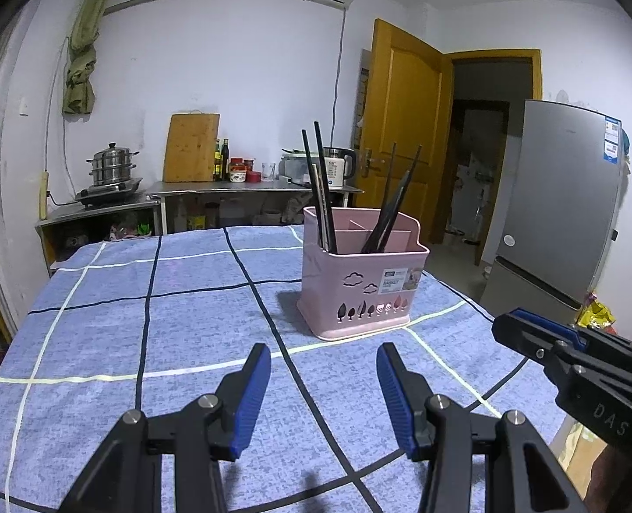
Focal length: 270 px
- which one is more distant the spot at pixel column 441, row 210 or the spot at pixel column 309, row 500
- The spot at pixel column 441, row 210
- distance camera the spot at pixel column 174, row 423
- 6.3 cm
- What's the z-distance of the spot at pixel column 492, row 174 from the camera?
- 329.2 cm
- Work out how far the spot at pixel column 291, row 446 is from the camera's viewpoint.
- 17.6 cm
